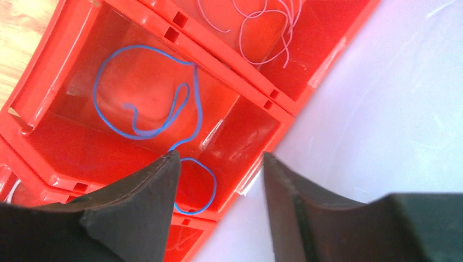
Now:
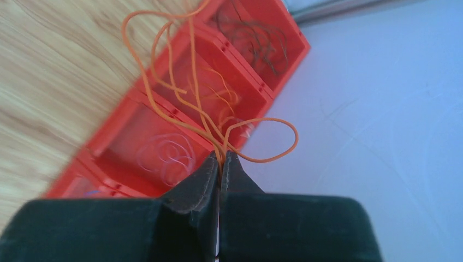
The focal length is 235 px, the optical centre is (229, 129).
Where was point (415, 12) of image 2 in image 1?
out of view
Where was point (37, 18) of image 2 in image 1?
out of view
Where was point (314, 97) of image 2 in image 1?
out of view
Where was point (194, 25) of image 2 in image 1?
out of view
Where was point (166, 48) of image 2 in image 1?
out of view
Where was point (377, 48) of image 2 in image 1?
out of view
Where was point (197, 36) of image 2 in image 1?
out of view
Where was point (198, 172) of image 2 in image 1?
on the gripper
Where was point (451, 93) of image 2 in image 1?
out of view
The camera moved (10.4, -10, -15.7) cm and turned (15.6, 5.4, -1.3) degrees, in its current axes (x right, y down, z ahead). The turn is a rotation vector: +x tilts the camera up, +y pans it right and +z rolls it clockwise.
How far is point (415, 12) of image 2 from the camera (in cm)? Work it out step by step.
Same point in image 1: out of view, so can't triangulate
Depth by eye ≈ 29.7 cm
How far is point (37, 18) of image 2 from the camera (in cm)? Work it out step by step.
Same point in image 1: out of view, so can't triangulate
Depth by eye ≈ 28.9 cm
